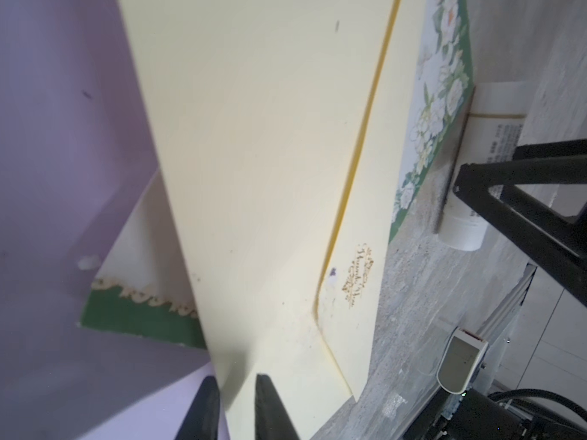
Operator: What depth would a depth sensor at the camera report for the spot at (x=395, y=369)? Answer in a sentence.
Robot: The distance between the lens and the spot at (x=395, y=369) is 26.0 cm.
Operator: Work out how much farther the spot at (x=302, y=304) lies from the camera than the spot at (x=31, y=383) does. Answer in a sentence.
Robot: The spot at (x=302, y=304) is more remote from the camera than the spot at (x=31, y=383) by 6.4 cm.
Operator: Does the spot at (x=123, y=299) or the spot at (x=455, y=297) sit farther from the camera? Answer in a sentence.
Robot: Of the pair the spot at (x=123, y=299) and the spot at (x=455, y=297), the one farther out is the spot at (x=455, y=297).
